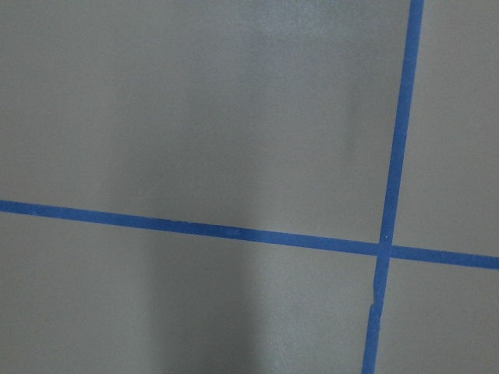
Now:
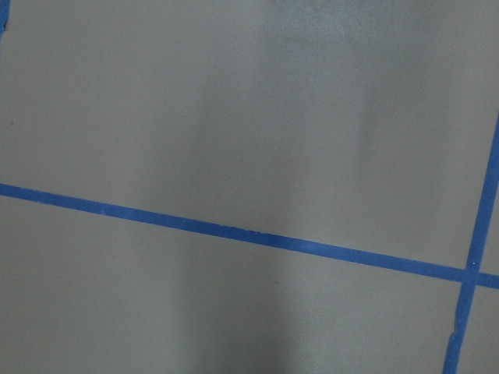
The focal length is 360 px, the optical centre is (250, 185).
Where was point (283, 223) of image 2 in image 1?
[209, 211]
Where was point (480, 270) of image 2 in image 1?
[393, 243]
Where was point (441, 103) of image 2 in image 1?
[346, 89]
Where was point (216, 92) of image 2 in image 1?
[136, 89]
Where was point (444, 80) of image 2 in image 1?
[348, 68]
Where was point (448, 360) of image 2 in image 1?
[370, 330]
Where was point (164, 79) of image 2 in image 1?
[85, 79]
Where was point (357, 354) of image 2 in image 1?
[286, 331]
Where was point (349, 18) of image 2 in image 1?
[257, 13]
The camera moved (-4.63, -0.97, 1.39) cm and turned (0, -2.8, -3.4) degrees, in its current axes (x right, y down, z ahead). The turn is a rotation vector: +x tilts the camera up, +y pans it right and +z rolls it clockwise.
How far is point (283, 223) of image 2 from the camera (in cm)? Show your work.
Same point in image 1: (209, 211)
Lens distortion: small
Without the rotation = (209, 211) rotated by (0, 2.8, 3.4) degrees = (225, 209)
Disparity in x = 225 - 283 = -58 px
Pixels from centre = 225 - 250 = -25 px
Depth = (focal length * move right - pixels from centre * move ahead) / disparity = (360 * (-4.63) - (-25) * 1.39) / (-58) = (-1666.8 - (-34.75)) / (-58) = -1632.05 / (-58) = 28.1 cm
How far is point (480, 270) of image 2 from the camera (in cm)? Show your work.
Same point in image 1: (393, 243)
Lens distortion: small
Without the rotation = (393, 243) rotated by (0, 2.8, 3.4) degrees = (410, 253)
Disparity in x = 410 - 480 = -70 px
Pixels from centre = 410 - 250 = 160 px
Depth = (focal length * move right - pixels from centre * move ahead) / disparity = (360 * (-4.63) - 160 * 1.39) / (-70) = (-1666.8 - 222.4) / (-70) = -1889.2 / (-70) = 27.0 cm
